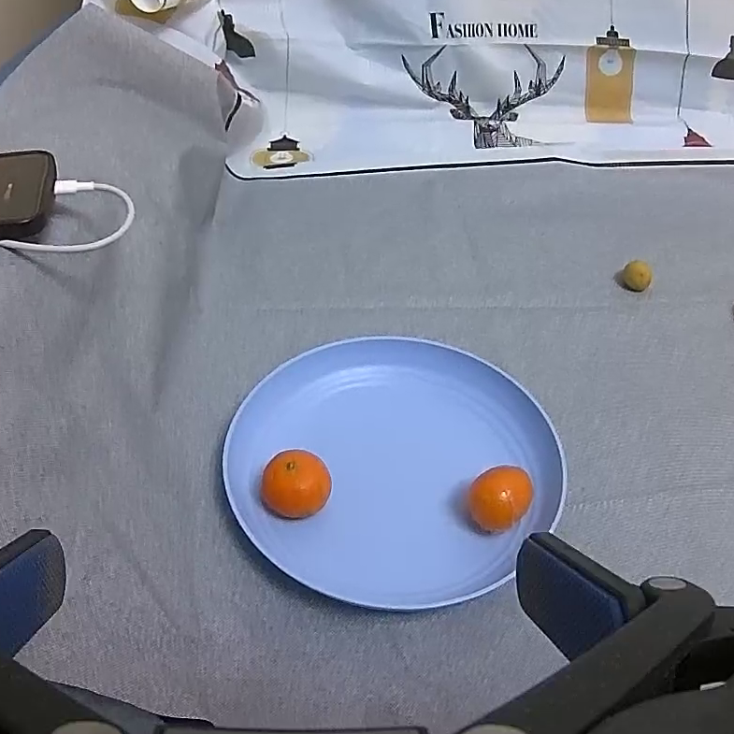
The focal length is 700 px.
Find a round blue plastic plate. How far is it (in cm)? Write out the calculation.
Pixel: (391, 400)
Endpoints: (222, 474), (566, 474)
Span in pixels = 566 − 222 = 344 px
Actual span ≈ 20.1 cm
Depth = focal length × actual span / span in pixels = 700 × 20.1 / 344 = 40.9 cm
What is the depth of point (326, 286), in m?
0.56
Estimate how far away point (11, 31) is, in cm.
93.0
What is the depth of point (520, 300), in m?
0.54
